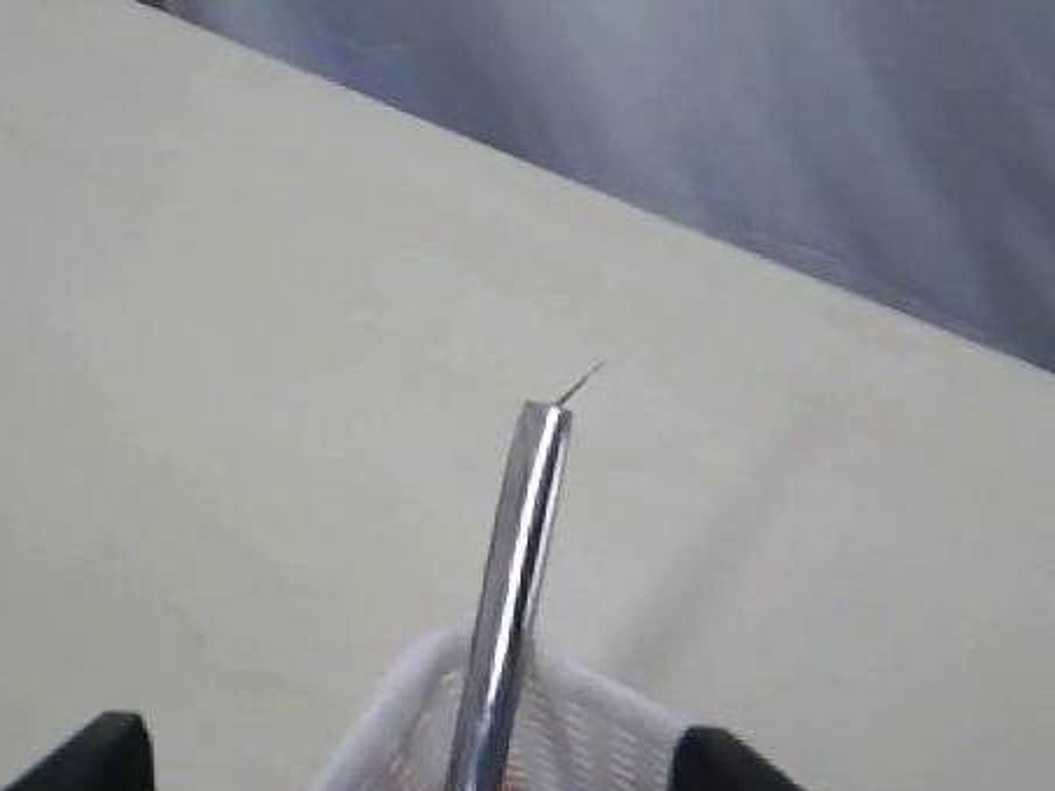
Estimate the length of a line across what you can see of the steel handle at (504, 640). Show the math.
True size ≈ 1.1 cm
Endpoints: (471, 633), (528, 645)
Size in the image = √((528 − 471)² + (645 − 633)²) = 58 px
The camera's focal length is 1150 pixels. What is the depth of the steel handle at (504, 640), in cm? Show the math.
Depth = focal length × true size ÷ size in the image = 1150 × 1.1 ÷ 58 = 21.8 cm
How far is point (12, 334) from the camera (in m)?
0.411
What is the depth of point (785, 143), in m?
0.717
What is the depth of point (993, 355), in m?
0.343
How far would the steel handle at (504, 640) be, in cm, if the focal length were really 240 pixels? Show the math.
Depth = focal length × true size ÷ size in the image = 240 × 1.1 ÷ 58 = 4.6 cm
